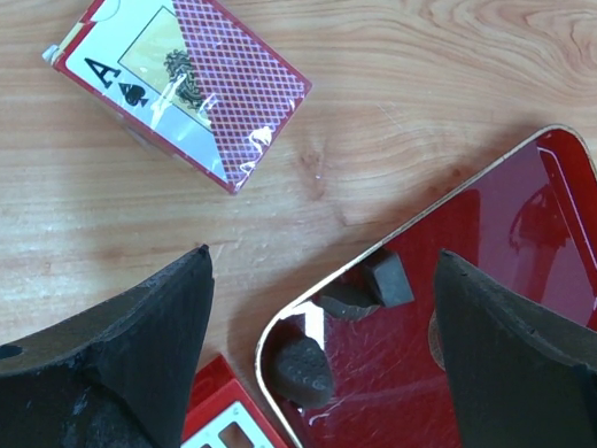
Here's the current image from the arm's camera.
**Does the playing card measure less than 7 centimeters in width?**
no

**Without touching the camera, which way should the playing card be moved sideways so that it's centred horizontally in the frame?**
right

